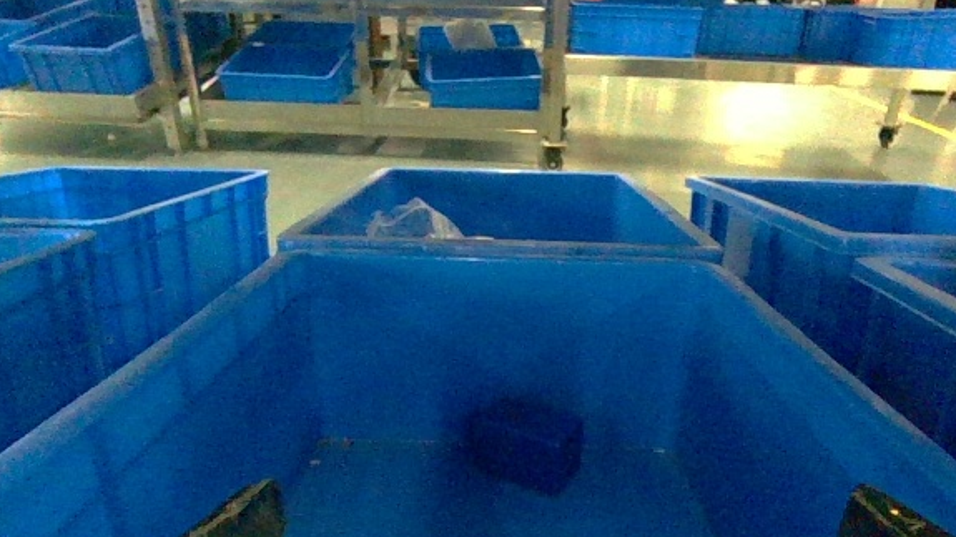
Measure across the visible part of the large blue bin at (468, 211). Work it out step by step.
Actual span ≈ 33.9 cm
Edge pixels: (325, 208), (681, 217)
Span in pixels = √((681 − 325)² + (217 − 208)²) = 356 px
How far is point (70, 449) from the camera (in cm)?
23.5
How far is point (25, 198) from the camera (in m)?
0.88
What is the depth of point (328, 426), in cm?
53.8
